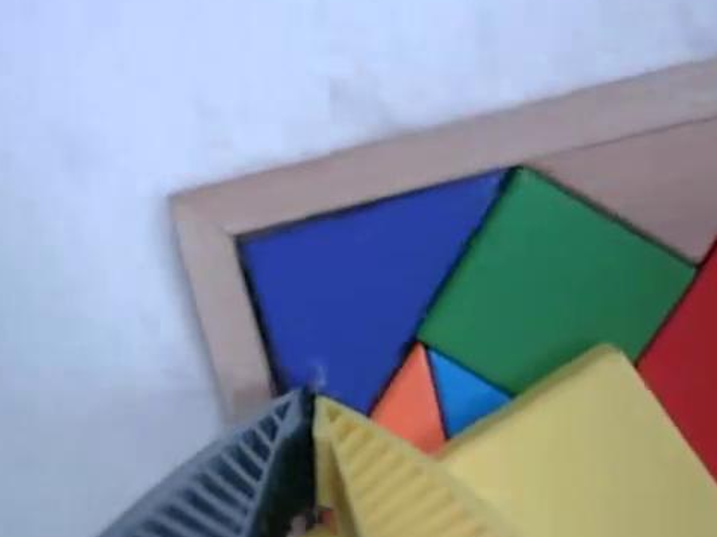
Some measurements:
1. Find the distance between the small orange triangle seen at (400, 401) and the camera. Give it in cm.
12.2 cm
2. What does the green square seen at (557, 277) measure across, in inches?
1.4 in
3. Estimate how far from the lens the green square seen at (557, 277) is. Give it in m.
0.117 m
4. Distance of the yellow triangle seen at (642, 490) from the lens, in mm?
112 mm
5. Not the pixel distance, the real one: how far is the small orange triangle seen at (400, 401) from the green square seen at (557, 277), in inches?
1.4 in
